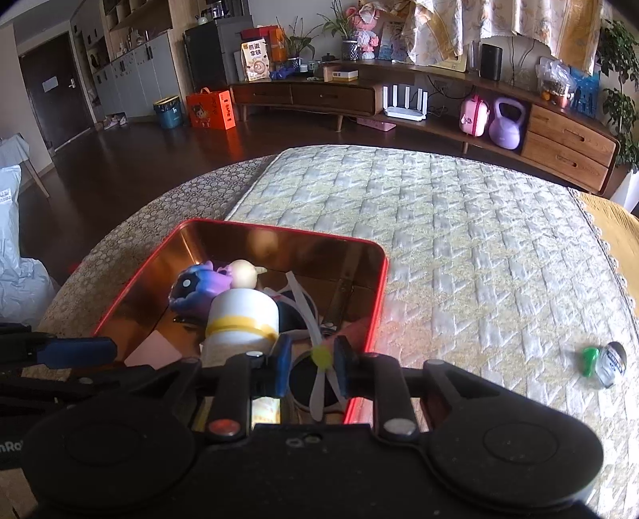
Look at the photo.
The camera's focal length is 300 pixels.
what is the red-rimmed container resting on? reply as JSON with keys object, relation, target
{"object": "red-rimmed container", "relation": "on", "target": "table"}

Find the distance between the point at column 242, row 315 and the camera. Round it.
16 cm.

I wonder if the red tin at column 280, row 232 is further away from the camera than the point at column 322, row 355.
Yes.

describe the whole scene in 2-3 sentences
A black gripper is over a table with a pale quilted cover, where a red-rimmed container holds several small items. A small clear object with a green end lies on the right of the table. Behind it is a room with a dark floor, a long low wooden cabinet with stuff on it, and some plants.

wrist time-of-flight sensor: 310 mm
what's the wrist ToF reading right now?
310 mm

I need to know: is the spot at column 182, row 218 nearer the camera than the spot at column 129, row 118 is?
Yes.

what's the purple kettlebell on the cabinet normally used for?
strength training

